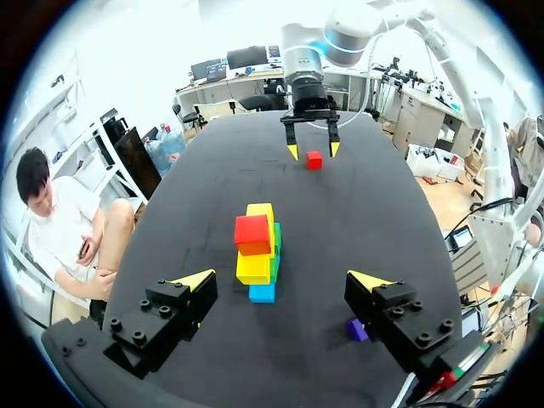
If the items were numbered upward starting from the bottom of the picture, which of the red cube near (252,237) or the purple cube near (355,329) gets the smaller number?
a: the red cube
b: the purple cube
b
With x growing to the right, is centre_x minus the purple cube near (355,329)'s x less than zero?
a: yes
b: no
a
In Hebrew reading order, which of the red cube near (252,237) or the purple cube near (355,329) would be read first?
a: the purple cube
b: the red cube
a
